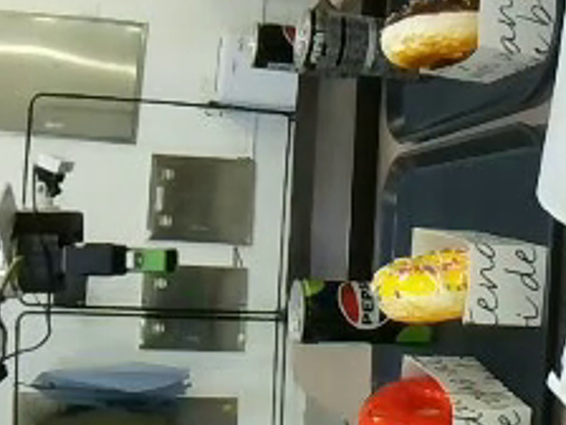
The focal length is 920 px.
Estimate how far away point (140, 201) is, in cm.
374.1
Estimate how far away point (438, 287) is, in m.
0.549
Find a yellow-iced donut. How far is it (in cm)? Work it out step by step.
Pixel: (418, 289)
Opposite edges: (417, 256), (426, 321)
Apparent size = sqrt((426 - 417)^2 + (321 - 256)^2) = 66 px
Physical size ≈ 4.1 cm
Depth = focal length * physical size / apparent size = 920 * 4.1 / 66 = 57.2 cm
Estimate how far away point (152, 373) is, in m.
3.791
